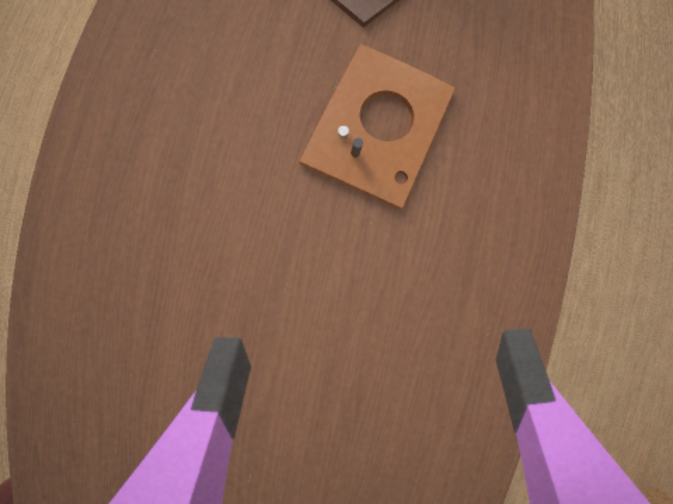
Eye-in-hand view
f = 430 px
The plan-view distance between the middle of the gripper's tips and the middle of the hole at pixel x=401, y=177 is 10.8 centimetres.
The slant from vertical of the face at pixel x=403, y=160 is 90 degrees.
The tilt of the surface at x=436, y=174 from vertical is 90 degrees.
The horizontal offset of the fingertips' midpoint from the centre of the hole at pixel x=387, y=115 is 15.7 centimetres.
